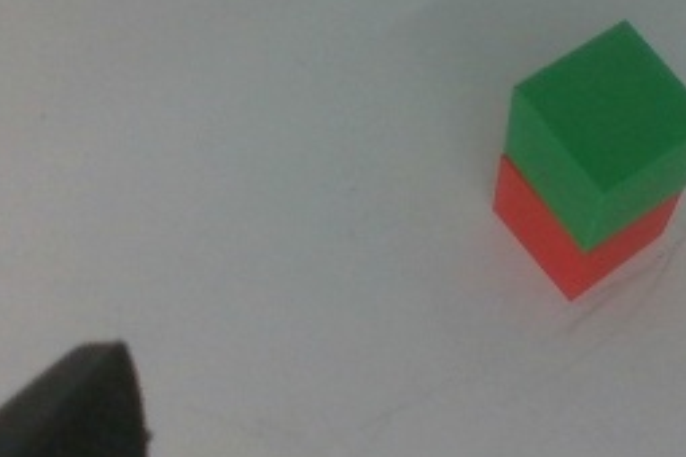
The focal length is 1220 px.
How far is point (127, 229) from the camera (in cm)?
50.3
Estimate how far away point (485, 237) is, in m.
0.502
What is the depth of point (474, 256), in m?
0.498
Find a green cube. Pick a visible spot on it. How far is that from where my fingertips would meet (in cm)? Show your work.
Where the fingertips would meet: pixel (524, 433), depth ≈ 11.9 cm
Green cube: pixel (612, 127), depth ≈ 39.5 cm
Forward = object depth - fingertip depth = 39.5 - 11.9 = 27.6 cm
Right of the fingertips ≈ 3.8 cm
Down from the fingertips ≈ -2.7 cm
Distance = sqrt(forward^2 + right^2 + down^2) = sqrt(27.6^2 + 3.8^2 + (-2.7)^2) = 28.0 cm
